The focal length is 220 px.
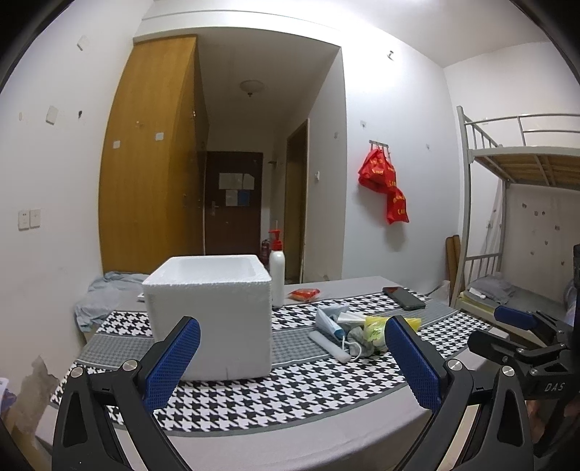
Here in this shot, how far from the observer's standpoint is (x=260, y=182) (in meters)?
3.955

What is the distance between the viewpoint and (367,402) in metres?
0.250

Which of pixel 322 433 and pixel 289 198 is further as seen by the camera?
pixel 289 198

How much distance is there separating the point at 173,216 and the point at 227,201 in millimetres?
2391

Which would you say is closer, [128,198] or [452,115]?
[128,198]

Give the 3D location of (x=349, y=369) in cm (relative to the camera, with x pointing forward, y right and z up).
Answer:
(32.9, 9.8, -19.7)

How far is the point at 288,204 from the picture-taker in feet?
10.024

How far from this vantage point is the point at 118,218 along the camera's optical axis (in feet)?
4.015

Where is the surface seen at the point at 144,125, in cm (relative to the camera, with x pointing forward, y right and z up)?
(115.0, -105.1, 90.5)

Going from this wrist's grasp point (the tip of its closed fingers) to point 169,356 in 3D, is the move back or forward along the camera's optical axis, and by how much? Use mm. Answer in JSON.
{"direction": "back", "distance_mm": 53}

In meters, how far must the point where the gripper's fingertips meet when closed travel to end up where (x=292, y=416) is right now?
0.205

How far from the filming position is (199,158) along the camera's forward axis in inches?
109.07

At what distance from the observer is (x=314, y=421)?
0.732ft

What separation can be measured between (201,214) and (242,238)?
908 mm

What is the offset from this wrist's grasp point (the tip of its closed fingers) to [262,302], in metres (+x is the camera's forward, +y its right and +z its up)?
(0.153, -0.037, -0.031)

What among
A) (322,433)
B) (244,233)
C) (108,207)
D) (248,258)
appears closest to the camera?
(322,433)

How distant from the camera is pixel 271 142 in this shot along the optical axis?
3855 millimetres

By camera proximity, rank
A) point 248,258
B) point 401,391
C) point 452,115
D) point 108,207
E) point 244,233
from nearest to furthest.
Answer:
point 401,391, point 248,258, point 108,207, point 452,115, point 244,233

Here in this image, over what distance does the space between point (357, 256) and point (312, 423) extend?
1567 mm

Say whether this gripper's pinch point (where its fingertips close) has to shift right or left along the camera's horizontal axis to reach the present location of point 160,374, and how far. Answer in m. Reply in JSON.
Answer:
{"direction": "left", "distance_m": 0.052}

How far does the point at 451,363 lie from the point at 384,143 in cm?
194.1

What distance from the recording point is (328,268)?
1.916m

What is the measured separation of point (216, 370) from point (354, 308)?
403 mm

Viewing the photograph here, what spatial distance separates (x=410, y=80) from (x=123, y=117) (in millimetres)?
2652

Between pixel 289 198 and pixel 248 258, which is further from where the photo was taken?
pixel 289 198

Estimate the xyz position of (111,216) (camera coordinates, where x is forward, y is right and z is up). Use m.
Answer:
(1.201, -1.297, 0.257)

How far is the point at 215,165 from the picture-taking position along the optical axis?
366.6 cm
